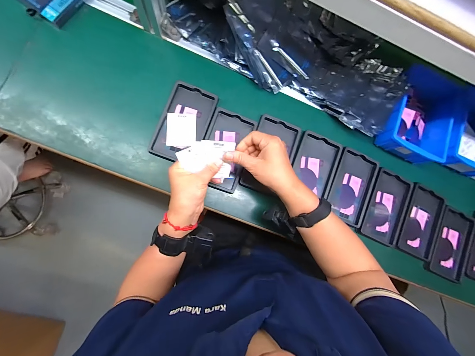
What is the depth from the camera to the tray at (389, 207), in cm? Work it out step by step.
Edges: (397, 175), (375, 241)
Physical span across the view ≈ 15.8 cm
Span in pixels = √((397 − 375)² + (241 − 175)²) = 70 px
Focal length ≈ 220 px
Depth = focal length × physical span ÷ span in pixels = 220 × 15.8 ÷ 70 = 49.7 cm
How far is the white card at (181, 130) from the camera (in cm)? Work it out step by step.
Edges: (181, 113), (181, 148)
Physical span across the view ≈ 7.2 cm
Span in pixels = 148 − 113 = 35 px
Depth = focal length × physical span ÷ span in pixels = 220 × 7.2 ÷ 35 = 45.3 cm
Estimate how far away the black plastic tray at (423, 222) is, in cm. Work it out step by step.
Edges: (431, 190), (411, 255)
Physical span across the view ≈ 15.9 cm
Span in pixels = √((431 − 411)² + (255 − 190)²) = 68 px
Depth = focal length × physical span ÷ span in pixels = 220 × 15.9 ÷ 68 = 51.4 cm
